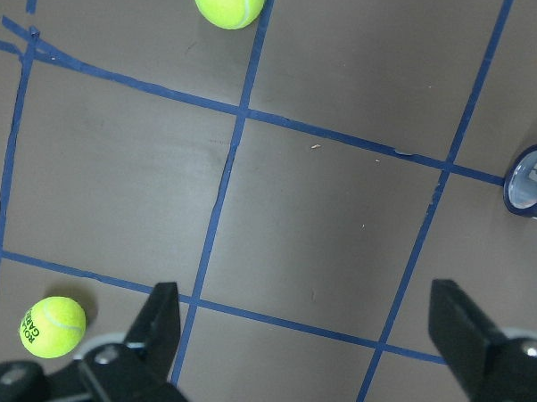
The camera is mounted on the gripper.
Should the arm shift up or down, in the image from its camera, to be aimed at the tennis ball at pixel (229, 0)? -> Up
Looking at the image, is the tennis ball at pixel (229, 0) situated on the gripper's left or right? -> Left
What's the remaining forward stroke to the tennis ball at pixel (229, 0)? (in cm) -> 25.5 centimeters
